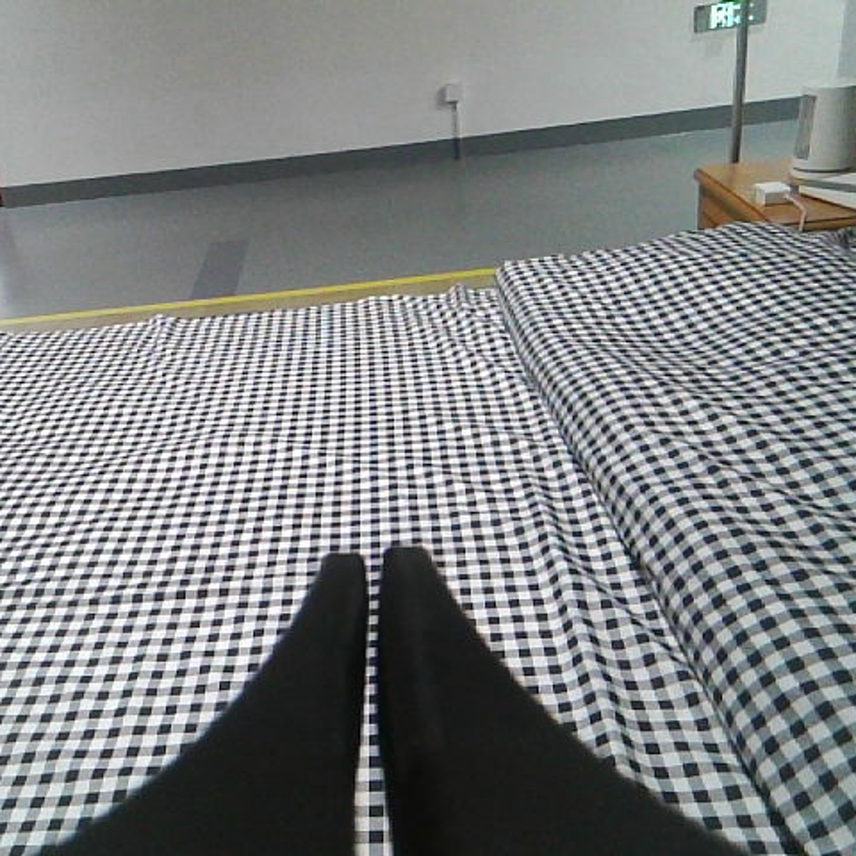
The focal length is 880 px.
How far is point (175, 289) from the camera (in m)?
3.190
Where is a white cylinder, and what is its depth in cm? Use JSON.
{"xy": [828, 111], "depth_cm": 177.7}
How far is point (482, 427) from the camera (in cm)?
106.0
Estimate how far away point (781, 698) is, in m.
0.578
